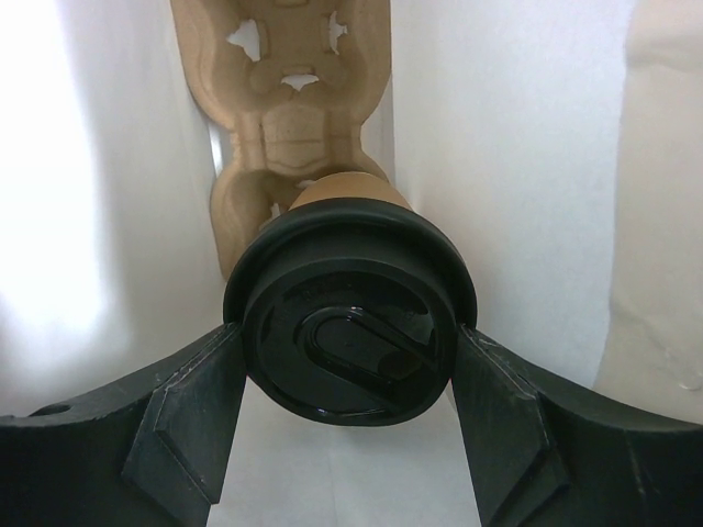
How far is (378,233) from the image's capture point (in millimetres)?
129

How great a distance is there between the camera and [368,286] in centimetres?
12.5

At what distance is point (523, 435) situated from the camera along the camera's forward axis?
3.48 inches

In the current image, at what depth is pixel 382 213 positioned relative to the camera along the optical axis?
127 mm

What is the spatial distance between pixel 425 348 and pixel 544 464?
0.056 meters

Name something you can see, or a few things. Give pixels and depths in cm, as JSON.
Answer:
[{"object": "takeout coffee", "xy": [349, 313], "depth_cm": 12.8}]

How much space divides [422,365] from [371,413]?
27mm

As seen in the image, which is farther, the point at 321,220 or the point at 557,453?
the point at 321,220

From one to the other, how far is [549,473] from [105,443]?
0.245 feet

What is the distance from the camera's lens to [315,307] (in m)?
0.129

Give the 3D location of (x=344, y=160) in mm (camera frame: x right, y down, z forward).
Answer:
(-2, -44, 187)

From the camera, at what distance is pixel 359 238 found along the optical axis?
0.413ft

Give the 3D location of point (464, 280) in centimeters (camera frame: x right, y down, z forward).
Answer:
(3.6, 0.6, 13.4)

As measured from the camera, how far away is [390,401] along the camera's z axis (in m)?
0.143

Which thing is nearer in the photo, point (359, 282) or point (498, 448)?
point (498, 448)

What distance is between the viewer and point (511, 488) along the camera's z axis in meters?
0.095

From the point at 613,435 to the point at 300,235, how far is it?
0.309 feet

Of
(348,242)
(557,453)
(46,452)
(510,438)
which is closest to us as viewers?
(46,452)
